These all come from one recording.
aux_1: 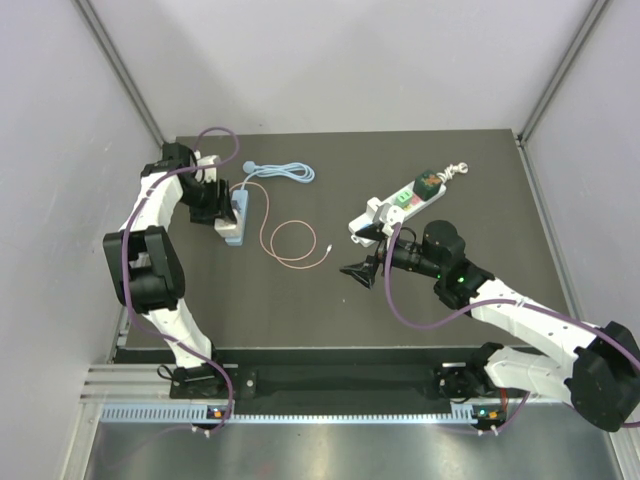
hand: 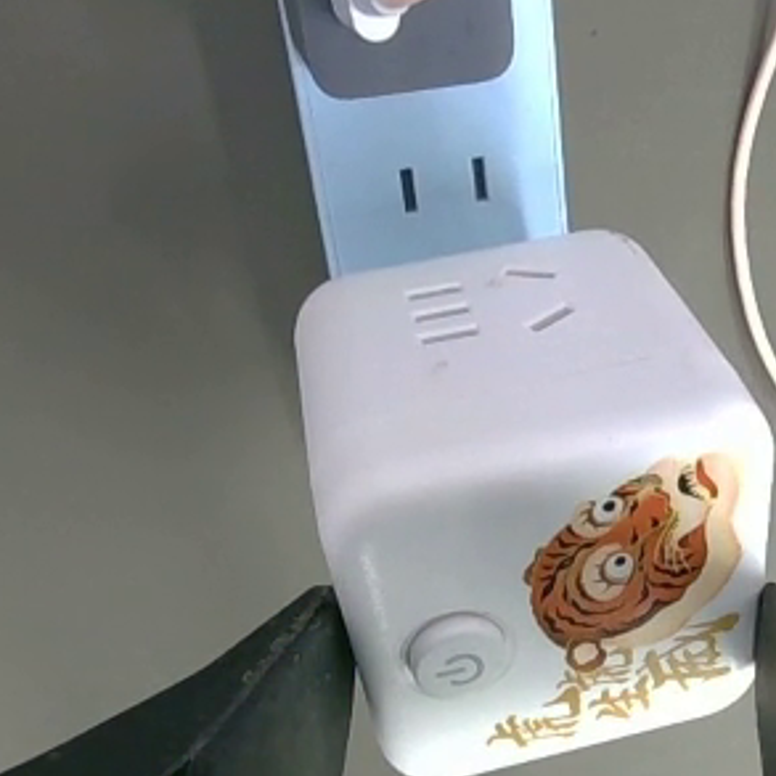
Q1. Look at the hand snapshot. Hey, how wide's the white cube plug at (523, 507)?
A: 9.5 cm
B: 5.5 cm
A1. B: 5.5 cm

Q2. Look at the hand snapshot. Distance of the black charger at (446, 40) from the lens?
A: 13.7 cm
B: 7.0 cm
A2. A: 13.7 cm

